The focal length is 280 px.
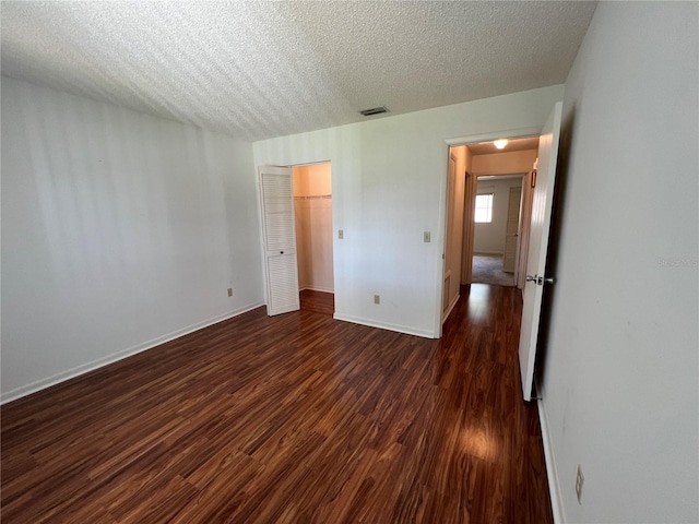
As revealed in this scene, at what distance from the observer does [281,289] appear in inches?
154

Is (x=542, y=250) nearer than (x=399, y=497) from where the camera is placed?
No

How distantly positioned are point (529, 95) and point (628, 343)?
93.3 inches

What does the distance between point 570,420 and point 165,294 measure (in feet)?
11.6

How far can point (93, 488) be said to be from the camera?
146 cm

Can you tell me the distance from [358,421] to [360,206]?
2227mm

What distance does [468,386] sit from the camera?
2227 mm

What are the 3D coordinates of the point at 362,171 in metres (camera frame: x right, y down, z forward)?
(0.14, -1.03, 3.20)

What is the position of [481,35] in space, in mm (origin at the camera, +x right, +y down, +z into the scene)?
(769, -1324, 1635)

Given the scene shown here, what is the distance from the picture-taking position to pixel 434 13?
4.79ft

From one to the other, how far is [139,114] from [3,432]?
9.03 ft

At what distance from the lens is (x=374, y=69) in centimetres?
199

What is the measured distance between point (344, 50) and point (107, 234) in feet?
8.56

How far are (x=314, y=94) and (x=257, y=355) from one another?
97.4 inches

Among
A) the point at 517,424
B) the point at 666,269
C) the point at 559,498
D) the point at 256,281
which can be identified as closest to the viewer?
the point at 666,269

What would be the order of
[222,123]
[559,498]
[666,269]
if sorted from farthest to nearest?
[222,123] > [559,498] > [666,269]

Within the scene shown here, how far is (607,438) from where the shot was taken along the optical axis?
87 centimetres

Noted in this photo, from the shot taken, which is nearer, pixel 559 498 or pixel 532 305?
pixel 559 498

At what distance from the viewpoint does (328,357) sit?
8.92ft

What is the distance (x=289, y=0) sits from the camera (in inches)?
53.1

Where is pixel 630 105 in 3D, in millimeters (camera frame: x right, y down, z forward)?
(924, -515, 919)

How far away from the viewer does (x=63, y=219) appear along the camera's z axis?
92.4 inches
